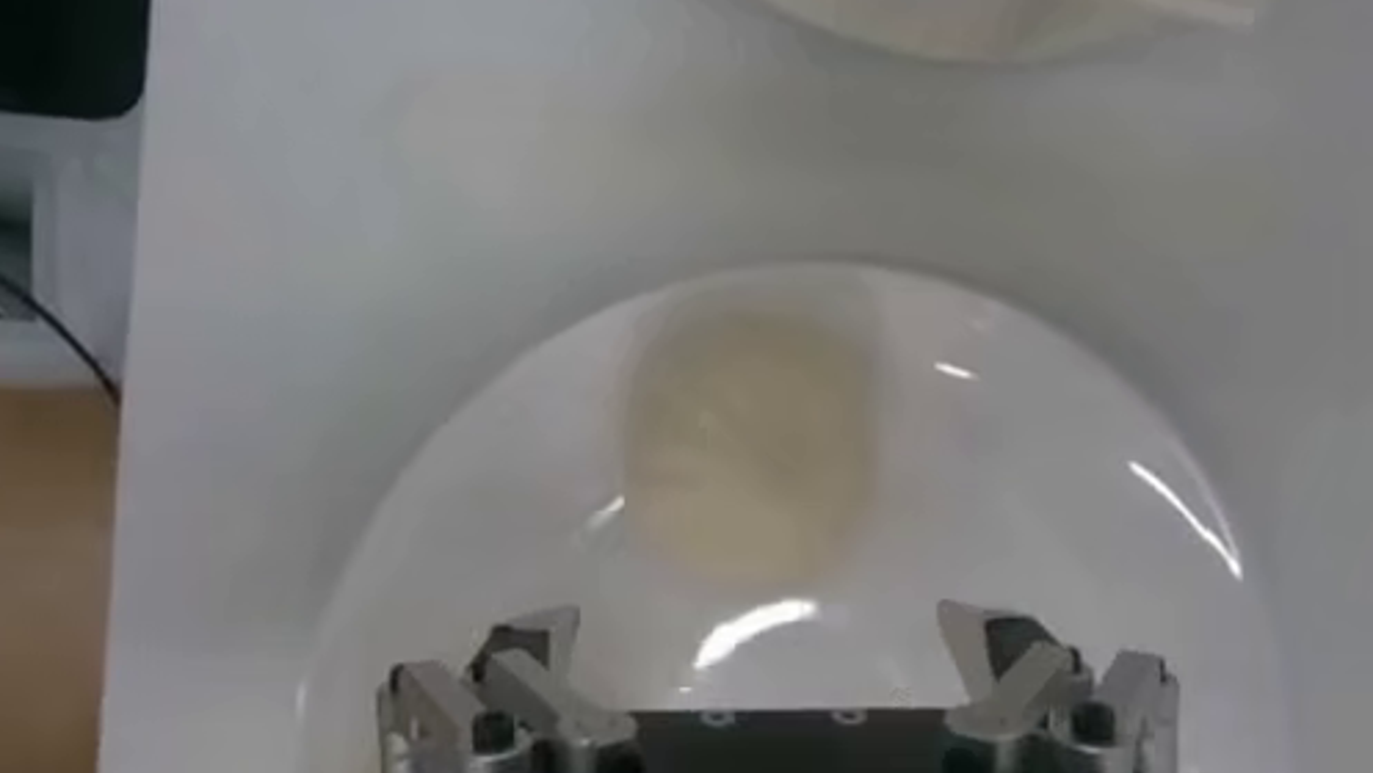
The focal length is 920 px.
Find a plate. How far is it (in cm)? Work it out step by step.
Position in the image: (1048, 512)
Edge pixels: (341, 584), (1256, 587)
Span in the image = √((1256 − 341)² + (587 − 584)²) = 915 px
Real span ≈ 29.0 cm
Distance = focal length × real span ÷ span in the image = 920 × 29.0 ÷ 915 = 29.2 cm
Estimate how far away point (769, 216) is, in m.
0.31
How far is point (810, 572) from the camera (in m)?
0.30
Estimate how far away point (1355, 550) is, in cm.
33.6
